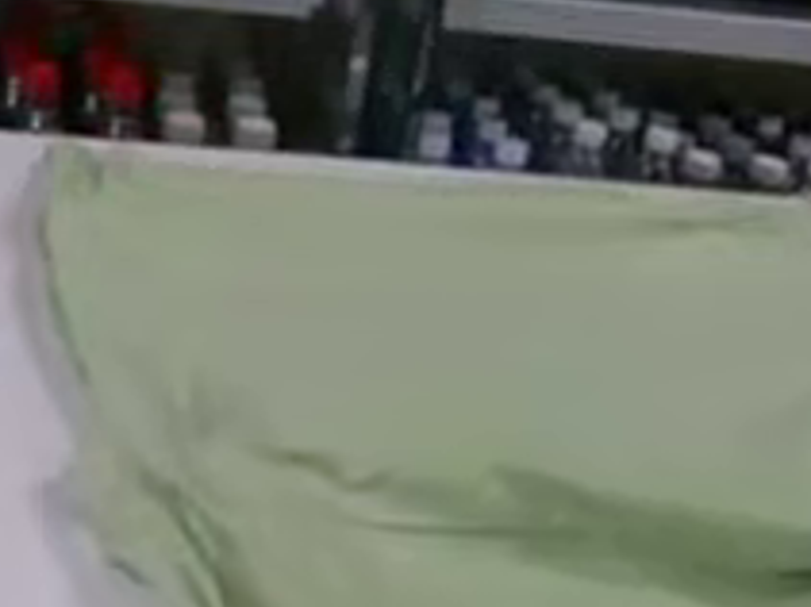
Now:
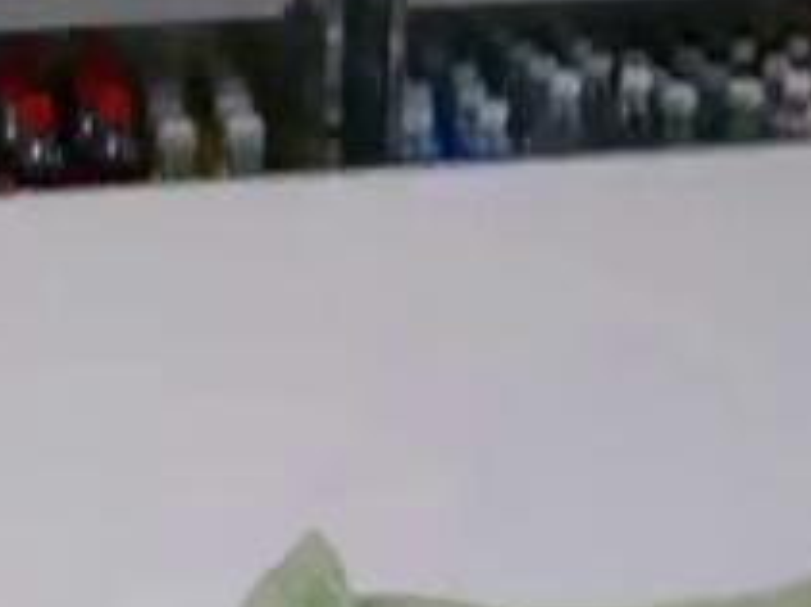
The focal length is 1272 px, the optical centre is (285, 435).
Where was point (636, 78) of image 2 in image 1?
[661, 138]
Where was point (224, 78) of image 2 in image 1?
[240, 78]
